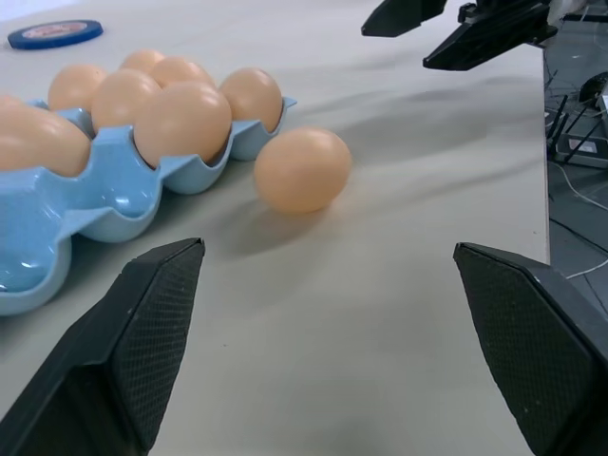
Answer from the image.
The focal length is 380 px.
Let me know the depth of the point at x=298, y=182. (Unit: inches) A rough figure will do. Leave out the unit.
7
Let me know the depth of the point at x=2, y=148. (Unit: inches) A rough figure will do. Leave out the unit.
7
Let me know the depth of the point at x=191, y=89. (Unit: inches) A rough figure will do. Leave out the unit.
8
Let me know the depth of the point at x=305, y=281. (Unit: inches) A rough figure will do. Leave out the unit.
7
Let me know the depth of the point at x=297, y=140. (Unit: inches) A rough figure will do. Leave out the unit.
7
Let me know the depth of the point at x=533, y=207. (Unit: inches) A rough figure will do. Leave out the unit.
8
